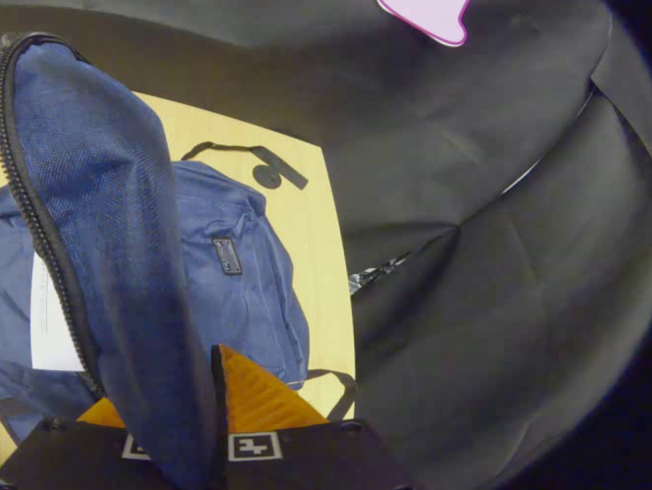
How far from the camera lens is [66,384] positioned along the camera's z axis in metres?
0.197

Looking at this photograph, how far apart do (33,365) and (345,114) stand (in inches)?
25.86

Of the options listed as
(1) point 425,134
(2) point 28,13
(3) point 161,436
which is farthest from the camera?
(1) point 425,134

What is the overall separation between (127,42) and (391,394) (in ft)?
3.442

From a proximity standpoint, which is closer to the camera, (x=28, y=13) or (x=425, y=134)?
(x=28, y=13)

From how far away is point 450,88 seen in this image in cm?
52.4

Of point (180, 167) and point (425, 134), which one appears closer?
point (180, 167)

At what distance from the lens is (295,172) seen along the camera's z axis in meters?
0.594

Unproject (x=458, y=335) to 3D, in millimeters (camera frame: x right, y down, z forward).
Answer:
(343, 237, 719)

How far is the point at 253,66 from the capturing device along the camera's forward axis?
1.549 ft

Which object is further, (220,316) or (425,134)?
(425,134)

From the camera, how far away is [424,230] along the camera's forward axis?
82.6cm

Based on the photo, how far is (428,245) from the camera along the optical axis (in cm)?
85.8

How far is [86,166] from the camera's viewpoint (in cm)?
6.5

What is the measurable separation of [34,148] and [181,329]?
2.81 inches

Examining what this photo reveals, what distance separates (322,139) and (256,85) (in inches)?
7.57

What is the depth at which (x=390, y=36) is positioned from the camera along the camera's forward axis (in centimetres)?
43.0

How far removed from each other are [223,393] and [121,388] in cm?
3.9

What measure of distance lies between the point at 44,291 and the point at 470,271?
827mm

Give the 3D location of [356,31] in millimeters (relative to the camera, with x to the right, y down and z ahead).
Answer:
(89, -375, 422)

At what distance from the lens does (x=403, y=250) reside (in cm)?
89.1

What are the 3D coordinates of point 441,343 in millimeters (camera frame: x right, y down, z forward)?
(308, 263, 739)

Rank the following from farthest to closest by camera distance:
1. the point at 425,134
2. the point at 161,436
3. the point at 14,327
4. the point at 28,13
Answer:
the point at 425,134 → the point at 28,13 → the point at 14,327 → the point at 161,436
